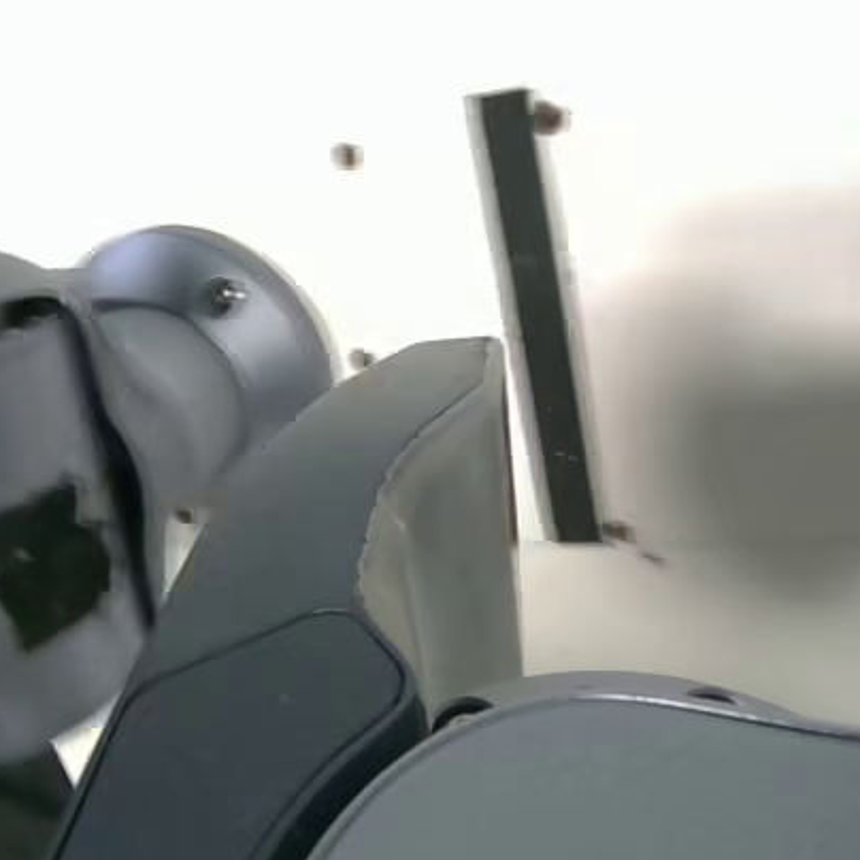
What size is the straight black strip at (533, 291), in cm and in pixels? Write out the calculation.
Actual size ≈ 14.8 cm
Edges: (498, 92), (578, 542)
Size in pixels = sqrt((578 - 498)^2 + (542 - 92)^2) = 457 px
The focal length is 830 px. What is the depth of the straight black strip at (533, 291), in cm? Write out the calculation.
Depth = focal length * actual size / size in pixels = 830 * 14.8 / 457 = 26.9 cm
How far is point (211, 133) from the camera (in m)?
0.261
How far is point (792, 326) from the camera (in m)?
0.240
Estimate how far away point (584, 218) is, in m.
0.243
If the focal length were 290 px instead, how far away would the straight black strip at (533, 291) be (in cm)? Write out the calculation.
Depth = focal length * actual size / size in pixels = 290 * 14.8 / 457 = 9.4 cm
